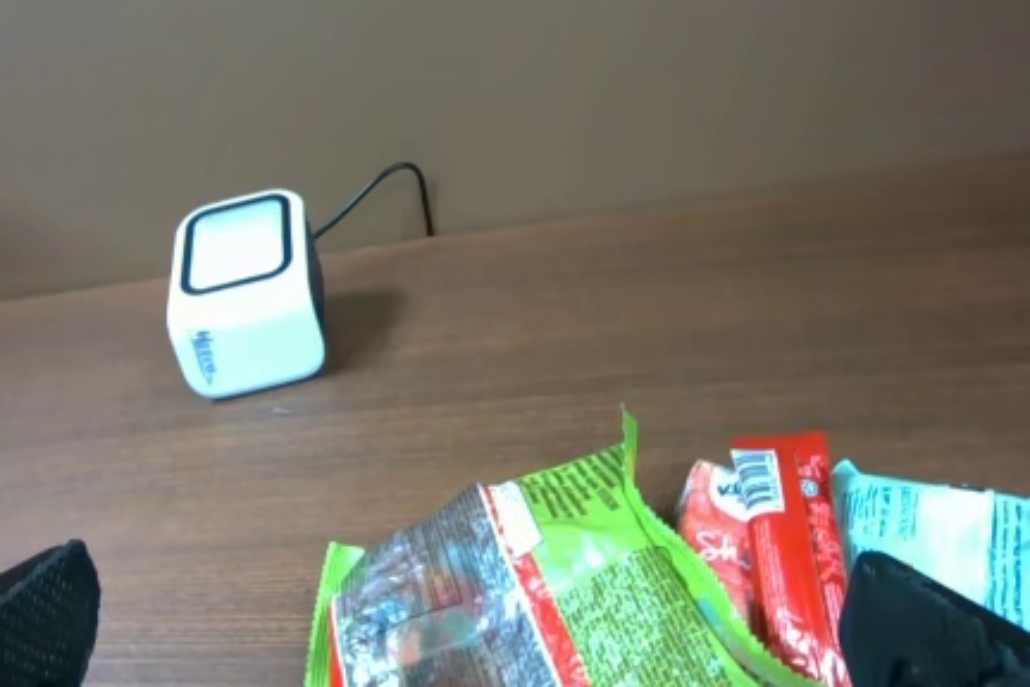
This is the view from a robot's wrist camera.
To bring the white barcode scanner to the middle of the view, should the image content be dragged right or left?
right

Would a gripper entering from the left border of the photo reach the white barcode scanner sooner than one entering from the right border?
yes

